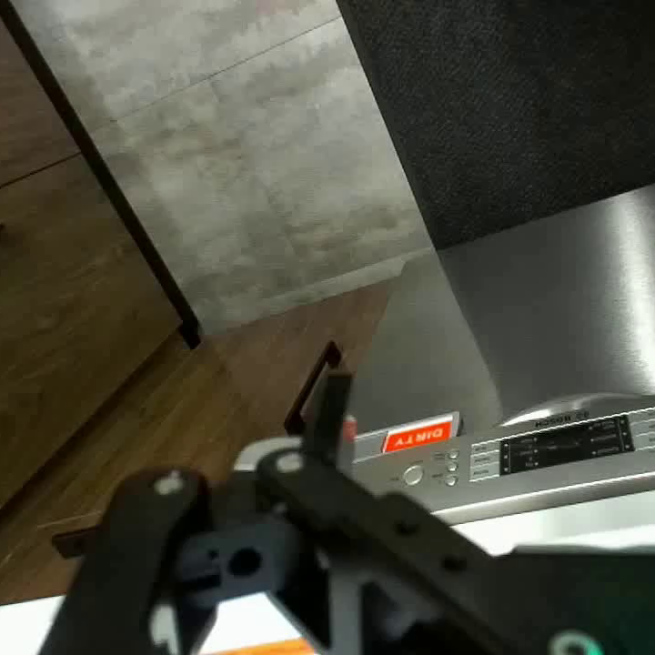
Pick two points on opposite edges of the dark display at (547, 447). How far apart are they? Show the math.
True span ≈ 11.8 cm
Edges: (500, 457), (629, 432)
Span in the image = sqrt((629 - 500)^2 + (457 - 432)^2) = 131 px
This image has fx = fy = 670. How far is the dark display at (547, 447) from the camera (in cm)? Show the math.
Distance from the camera = focal length * true span / span in the image = 670 * 11.8 / 131 = 60.4 cm
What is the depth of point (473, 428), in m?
0.70
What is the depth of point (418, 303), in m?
1.08
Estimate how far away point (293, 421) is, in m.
0.88
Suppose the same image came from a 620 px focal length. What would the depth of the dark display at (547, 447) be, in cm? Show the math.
Distance from the camera = focal length * true span / span in the image = 620 * 11.8 / 131 = 55.8 cm
